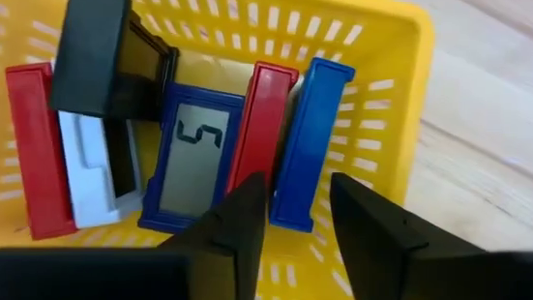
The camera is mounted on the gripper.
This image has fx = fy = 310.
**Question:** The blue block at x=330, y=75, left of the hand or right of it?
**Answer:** right

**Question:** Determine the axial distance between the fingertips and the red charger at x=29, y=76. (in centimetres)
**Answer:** 1.1

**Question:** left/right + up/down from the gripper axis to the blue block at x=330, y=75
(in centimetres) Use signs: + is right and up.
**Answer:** [1.0, 3.6]

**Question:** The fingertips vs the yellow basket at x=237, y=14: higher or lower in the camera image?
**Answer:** lower

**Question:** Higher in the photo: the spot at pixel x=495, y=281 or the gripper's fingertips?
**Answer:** the gripper's fingertips

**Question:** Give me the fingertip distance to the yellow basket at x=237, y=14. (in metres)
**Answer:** 0.062

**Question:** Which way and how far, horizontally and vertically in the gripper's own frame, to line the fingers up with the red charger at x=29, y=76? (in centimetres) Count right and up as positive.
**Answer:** [-9.3, 3.6]

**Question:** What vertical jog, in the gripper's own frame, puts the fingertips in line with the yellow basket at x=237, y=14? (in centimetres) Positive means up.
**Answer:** 5.6

